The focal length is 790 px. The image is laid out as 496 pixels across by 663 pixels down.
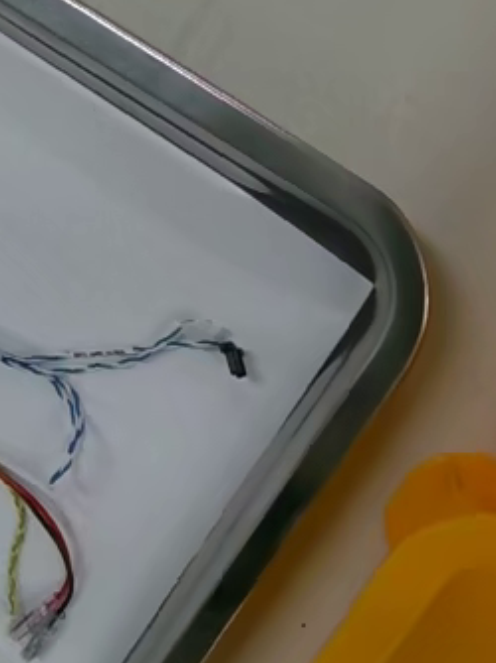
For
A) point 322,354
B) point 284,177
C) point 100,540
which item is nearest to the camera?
point 284,177

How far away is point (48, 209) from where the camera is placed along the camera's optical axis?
0.27 meters

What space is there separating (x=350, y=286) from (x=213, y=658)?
0.15 meters

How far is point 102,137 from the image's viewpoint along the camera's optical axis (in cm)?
26.2

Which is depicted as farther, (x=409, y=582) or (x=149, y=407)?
(x=149, y=407)

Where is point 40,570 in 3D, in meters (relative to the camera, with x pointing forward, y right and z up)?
(0.300, -0.078, -0.090)

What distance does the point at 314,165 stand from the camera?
0.727ft

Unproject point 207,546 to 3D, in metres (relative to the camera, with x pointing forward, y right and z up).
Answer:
(0.277, -0.014, -0.076)

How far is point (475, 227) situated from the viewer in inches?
9.75

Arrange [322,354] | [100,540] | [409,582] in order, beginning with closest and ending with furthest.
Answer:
[409,582], [322,354], [100,540]

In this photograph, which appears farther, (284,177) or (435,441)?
(435,441)

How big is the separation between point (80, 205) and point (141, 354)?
0.179ft

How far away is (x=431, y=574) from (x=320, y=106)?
146mm

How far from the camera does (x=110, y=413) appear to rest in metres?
0.28

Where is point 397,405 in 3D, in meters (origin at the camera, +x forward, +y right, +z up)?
(0.264, 0.051, -0.025)

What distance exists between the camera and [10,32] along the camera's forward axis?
26.0 cm

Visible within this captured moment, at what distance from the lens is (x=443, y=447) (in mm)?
263

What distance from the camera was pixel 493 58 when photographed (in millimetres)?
236

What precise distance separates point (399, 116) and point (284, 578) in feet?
0.55

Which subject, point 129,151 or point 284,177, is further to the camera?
point 129,151

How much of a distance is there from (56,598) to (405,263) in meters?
0.18

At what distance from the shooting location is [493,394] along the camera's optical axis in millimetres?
257

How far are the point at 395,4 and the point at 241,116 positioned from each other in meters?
0.07
